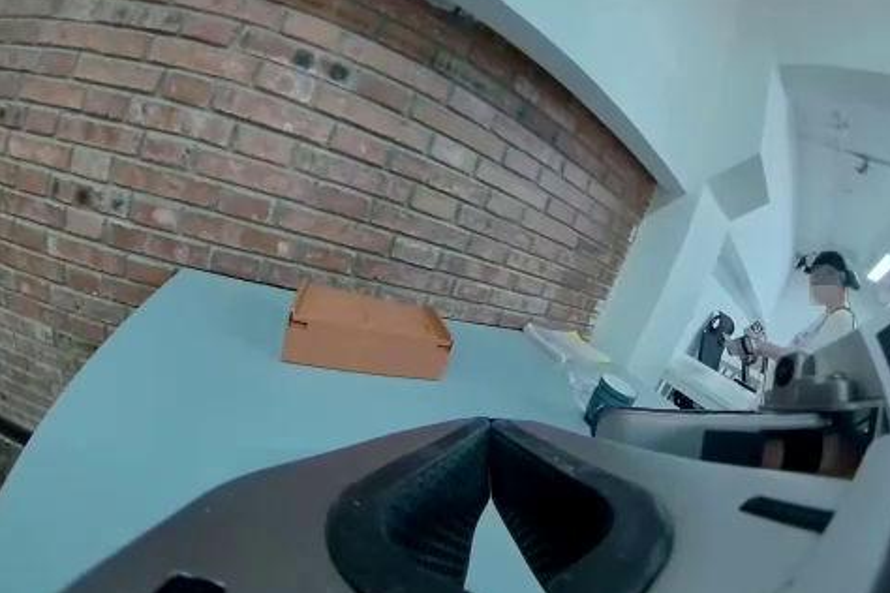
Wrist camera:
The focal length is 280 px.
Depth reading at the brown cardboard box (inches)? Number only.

13.3

